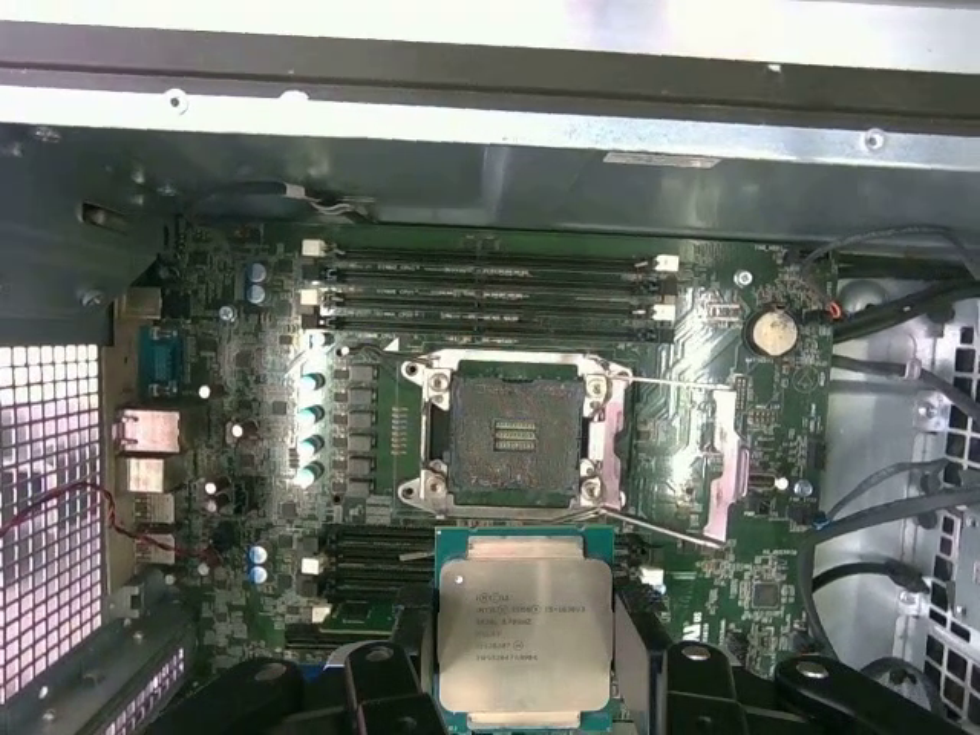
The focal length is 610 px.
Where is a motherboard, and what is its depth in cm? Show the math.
Location: (231, 307)
Edges: (176, 448), (823, 459)
Apparent size = sqrt((823 - 176)^2 + (459 - 448)^2) = 647 px
Real size: about 28.5 cm
Distance from the camera = focal length * real size / apparent size = 610 * 28.5 / 647 = 26.9 cm
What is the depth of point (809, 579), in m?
0.277
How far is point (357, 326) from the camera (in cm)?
26.9
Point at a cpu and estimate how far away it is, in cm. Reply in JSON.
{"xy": [521, 634], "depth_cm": 14.4}
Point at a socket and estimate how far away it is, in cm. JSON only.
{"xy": [513, 437], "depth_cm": 27.3}
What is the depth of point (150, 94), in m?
0.117
